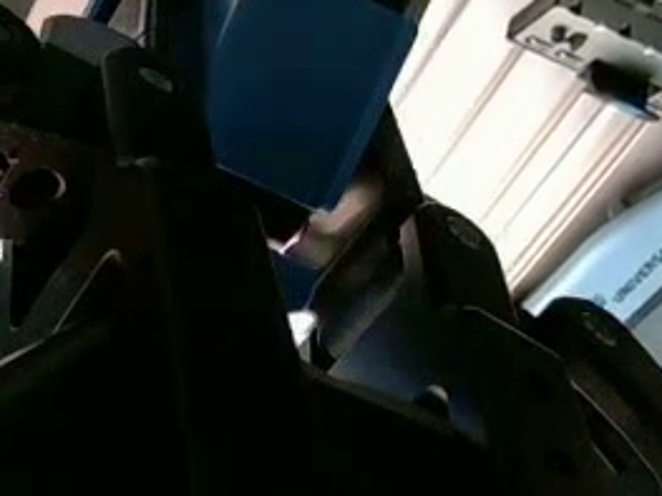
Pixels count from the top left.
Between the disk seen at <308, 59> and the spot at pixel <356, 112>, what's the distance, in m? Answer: 0.009 metres
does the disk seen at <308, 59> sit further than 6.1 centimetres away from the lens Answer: Yep
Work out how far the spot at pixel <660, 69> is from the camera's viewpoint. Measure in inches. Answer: 14.7 inches
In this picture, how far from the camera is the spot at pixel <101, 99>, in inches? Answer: 4.3 inches
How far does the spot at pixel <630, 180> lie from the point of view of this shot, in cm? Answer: 56.5 centimetres
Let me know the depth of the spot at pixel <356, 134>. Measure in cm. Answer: 12.9 centimetres
